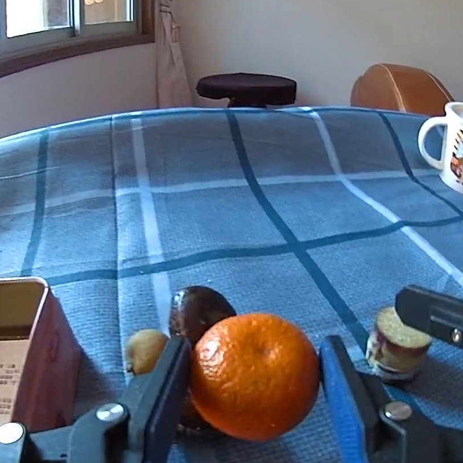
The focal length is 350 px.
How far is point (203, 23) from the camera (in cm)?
207.5
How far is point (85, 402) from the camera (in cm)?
15.2
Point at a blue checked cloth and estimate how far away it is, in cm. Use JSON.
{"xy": [304, 214], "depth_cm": 30.8}
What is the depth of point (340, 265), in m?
0.252
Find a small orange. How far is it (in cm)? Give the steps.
Pixel: (256, 364)
Edges: (192, 367), (318, 386)
Size in pixels = √((318 − 192)² + (386 − 367)²) = 127 px
Actual size ≈ 4.2 cm
Distance = focal length × actual size / size in pixels = 350 × 4.2 / 127 = 11.6 cm
